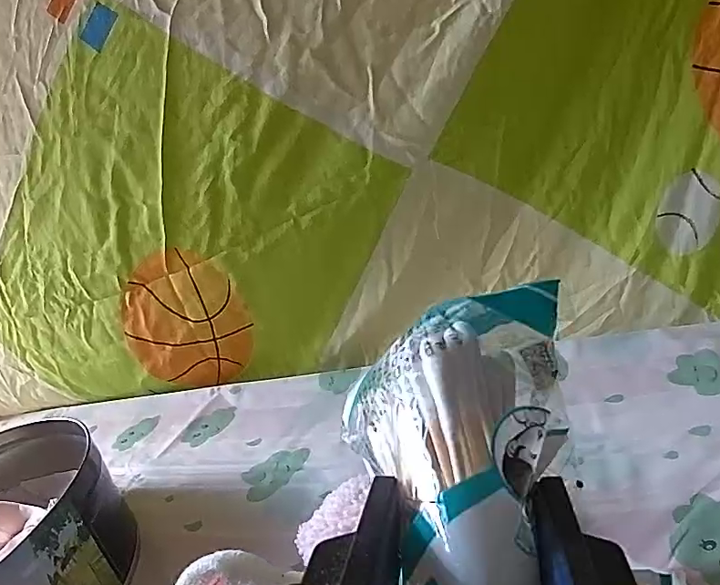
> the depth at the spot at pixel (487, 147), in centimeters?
approx. 41.8 cm
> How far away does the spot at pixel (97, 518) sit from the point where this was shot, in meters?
approx. 0.274 m
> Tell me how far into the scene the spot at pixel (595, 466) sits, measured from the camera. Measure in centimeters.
approx. 27.2 cm
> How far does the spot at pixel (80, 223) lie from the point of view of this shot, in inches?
approx. 19.9 in
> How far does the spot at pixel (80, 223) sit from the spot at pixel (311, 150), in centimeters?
approx. 25.2 cm
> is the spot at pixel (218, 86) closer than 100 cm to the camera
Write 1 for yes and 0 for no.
1
